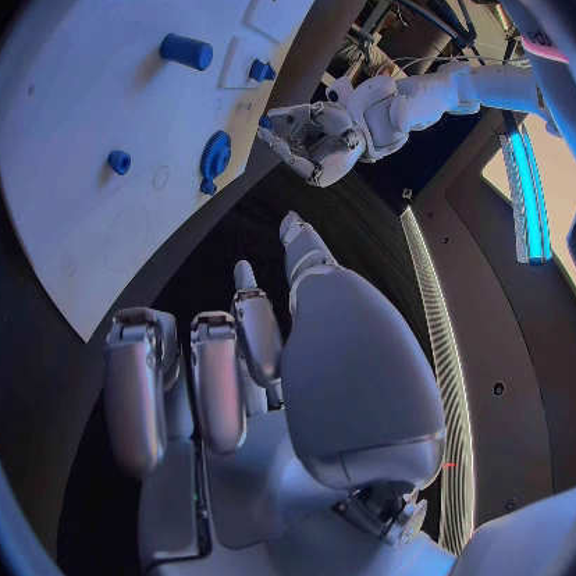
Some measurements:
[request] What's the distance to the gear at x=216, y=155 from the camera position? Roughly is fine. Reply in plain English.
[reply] It's roughly 230 millimetres from the lens.
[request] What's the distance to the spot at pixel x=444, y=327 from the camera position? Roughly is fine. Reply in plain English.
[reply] It's roughly 1537 millimetres from the lens.
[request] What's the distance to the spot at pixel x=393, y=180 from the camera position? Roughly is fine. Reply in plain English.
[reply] It's roughly 2474 millimetres from the lens.
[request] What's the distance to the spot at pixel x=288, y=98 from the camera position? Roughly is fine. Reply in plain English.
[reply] It's roughly 383 millimetres from the lens.
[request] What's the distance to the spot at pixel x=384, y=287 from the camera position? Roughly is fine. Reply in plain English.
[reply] It's roughly 1380 millimetres from the lens.
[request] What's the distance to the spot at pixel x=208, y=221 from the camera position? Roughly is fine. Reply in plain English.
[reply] It's roughly 369 millimetres from the lens.
